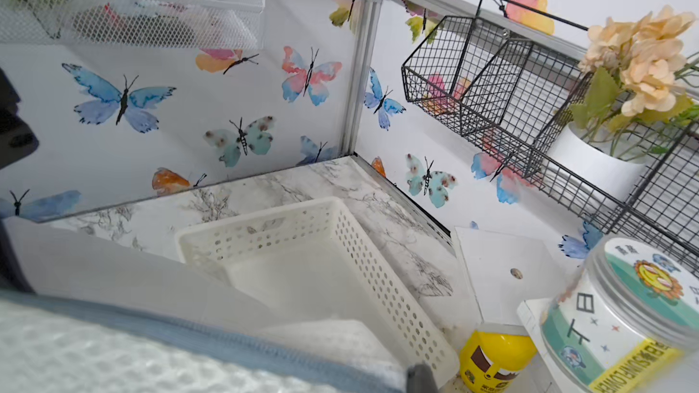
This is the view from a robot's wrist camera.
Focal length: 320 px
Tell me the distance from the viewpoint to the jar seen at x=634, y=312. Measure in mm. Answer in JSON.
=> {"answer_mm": 205}
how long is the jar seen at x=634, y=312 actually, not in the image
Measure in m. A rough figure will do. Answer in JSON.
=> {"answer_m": 0.11}
